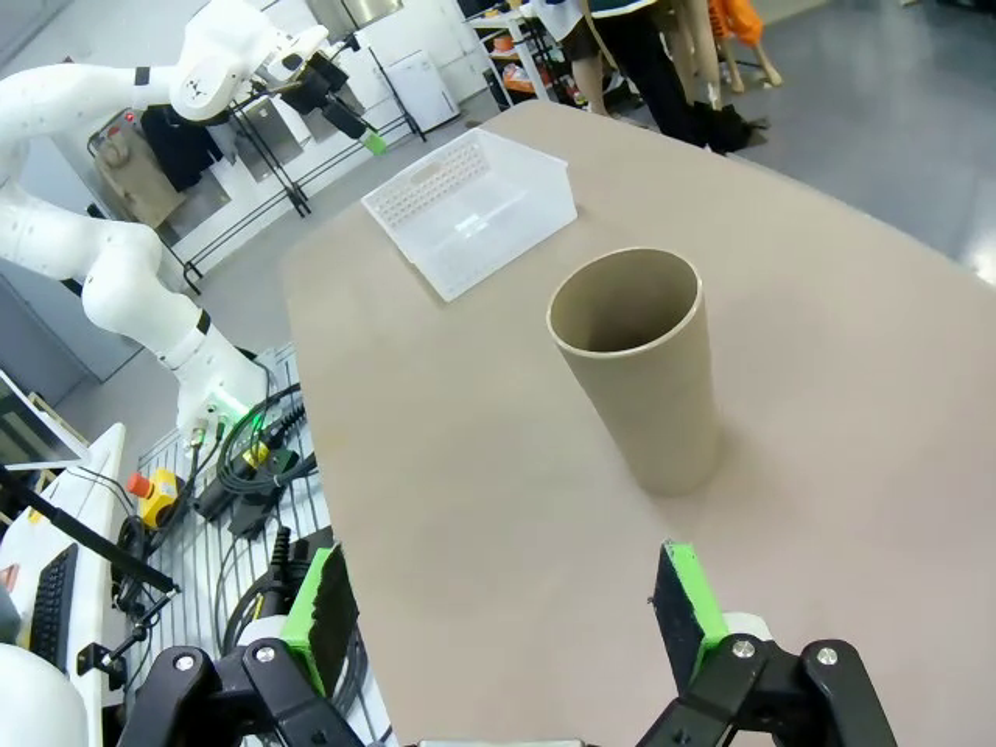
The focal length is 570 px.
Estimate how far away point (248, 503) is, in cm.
77.4
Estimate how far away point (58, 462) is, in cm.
82.0
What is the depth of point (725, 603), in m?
0.317
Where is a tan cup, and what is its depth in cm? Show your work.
Pixel: (627, 326)
Edges: (593, 404), (707, 337)
Size in pixels = sqrt((707 - 593)**2 + (404 - 337)**2) = 132 px
True size ~ 7.4 cm
Distance from the camera = focal length * true size / size in pixels = 570 * 7.4 / 132 = 32.0 cm
